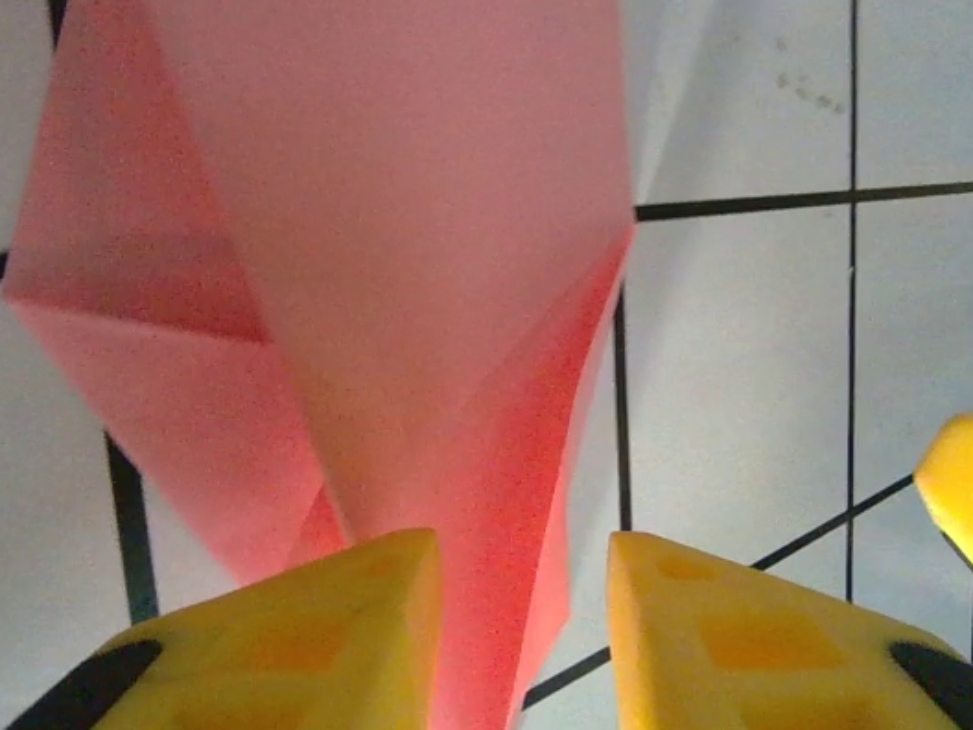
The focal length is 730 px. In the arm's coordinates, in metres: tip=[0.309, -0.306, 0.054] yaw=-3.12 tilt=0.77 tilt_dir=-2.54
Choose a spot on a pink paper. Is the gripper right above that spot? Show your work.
Pink paper: pixel (323, 235)
Where the gripper would land: (395, 498)
Error right in the image: about -0.012 m
Error up in the image: about 0.042 m
Image right, in the arm's axes = (cos(yaw), sin(yaw)) = (cos(-3.12), sin(-3.12)) = (-1.000, -0.022)
Image up, in the arm's axes = (-sin(yaw), cos(yaw)) = (0.022, -1.000)
Move = error right * image right + error up * image up = -0.012 * (-1.000, -0.022) + 0.042 * (0.022, -1.000) = (0.013, -0.042) m
Goal = tip + move = (0.309, -0.306) + (0.013, -0.042) = (0.322, -0.348) m
Distance to move = sqrt(0.013^2 + (-0.042)^2) = 0.044 m
Lined up (within 0.02 m)? 0.044 >= 0.02, so no
